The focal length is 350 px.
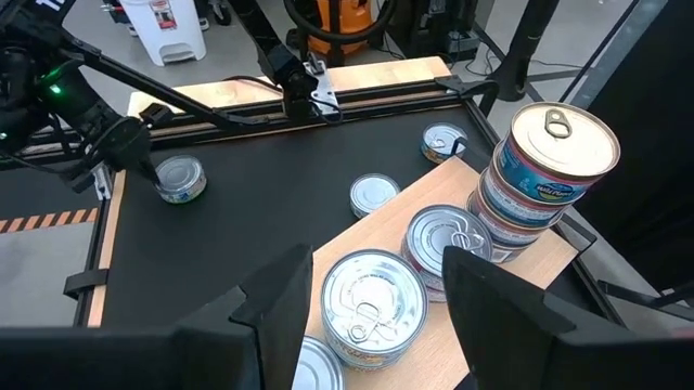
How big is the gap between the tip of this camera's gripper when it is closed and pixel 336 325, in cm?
18.1

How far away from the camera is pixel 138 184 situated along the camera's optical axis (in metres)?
0.637

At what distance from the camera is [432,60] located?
2.951ft

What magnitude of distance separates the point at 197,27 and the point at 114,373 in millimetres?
2571

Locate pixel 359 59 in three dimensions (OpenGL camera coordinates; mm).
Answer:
(71, 899, -2282)

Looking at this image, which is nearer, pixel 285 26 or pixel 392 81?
pixel 392 81

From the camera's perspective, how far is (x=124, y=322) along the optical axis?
49.2 centimetres

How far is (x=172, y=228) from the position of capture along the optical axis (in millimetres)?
585

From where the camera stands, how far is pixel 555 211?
312mm

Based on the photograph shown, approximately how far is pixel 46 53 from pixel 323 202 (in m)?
0.424

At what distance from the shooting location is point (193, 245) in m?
0.568

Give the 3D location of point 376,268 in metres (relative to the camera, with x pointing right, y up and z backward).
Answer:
(0.024, -0.060, -0.295)

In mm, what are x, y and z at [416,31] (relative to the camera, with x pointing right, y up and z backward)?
(437, 1053, -2227)

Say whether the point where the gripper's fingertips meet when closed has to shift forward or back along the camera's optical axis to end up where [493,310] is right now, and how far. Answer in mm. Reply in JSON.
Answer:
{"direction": "back", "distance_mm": 33}

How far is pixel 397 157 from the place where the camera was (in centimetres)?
69.4

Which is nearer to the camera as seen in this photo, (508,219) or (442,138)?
(508,219)

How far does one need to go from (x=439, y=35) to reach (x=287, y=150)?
1.985 metres

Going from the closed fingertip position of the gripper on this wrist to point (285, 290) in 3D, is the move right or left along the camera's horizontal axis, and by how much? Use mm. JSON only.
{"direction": "left", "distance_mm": 24}

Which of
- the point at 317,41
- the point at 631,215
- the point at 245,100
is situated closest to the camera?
the point at 245,100

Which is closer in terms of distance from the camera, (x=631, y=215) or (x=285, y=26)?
(x=631, y=215)

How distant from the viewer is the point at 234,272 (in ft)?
1.778

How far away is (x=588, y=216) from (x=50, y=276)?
2.301 metres

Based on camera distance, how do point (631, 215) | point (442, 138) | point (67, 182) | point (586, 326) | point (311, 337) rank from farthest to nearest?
1. point (631, 215)
2. point (442, 138)
3. point (67, 182)
4. point (311, 337)
5. point (586, 326)

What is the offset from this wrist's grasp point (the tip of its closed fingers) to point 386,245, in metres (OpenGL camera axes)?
(0.034, -0.039, -0.301)

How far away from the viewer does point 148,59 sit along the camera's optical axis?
2.284 meters

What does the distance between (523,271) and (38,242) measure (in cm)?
189.0

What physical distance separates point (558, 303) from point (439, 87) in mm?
804
